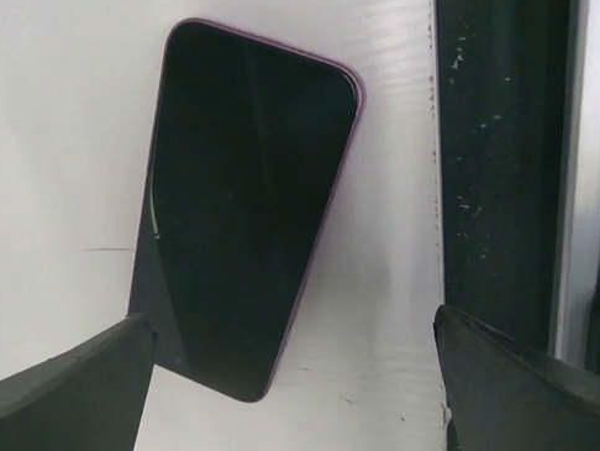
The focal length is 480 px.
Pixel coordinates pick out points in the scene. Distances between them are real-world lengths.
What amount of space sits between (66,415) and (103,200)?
0.13 meters

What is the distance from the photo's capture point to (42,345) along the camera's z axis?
247 mm

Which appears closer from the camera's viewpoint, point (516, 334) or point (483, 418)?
point (483, 418)

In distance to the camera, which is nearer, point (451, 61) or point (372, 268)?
point (451, 61)

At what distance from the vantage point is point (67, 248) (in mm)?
218

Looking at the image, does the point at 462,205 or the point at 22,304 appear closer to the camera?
the point at 462,205

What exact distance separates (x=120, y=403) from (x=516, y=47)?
145 millimetres

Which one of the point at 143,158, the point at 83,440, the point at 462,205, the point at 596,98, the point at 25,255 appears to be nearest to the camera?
the point at 83,440

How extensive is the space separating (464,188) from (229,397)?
0.465 ft

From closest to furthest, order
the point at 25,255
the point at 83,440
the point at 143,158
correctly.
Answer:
the point at 83,440 < the point at 143,158 < the point at 25,255

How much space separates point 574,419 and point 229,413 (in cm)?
18.1

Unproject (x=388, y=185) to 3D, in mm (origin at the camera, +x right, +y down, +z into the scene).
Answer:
(30, -13, 165)

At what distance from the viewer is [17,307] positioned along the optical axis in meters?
0.24

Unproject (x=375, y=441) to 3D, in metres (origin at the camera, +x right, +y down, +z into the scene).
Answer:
(0.033, 0.095, 0.204)

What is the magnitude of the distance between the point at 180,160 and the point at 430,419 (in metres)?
0.14

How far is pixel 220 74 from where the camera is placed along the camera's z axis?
166 mm

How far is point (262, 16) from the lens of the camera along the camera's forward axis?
6.25 inches

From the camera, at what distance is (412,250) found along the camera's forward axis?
6.71 inches

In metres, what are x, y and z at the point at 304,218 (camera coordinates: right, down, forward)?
(0.002, -0.002, 0.174)

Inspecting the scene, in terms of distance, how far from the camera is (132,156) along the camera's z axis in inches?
7.51

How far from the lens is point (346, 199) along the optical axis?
17.1 centimetres

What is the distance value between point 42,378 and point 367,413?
14.5cm

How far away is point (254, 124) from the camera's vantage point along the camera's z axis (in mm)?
168
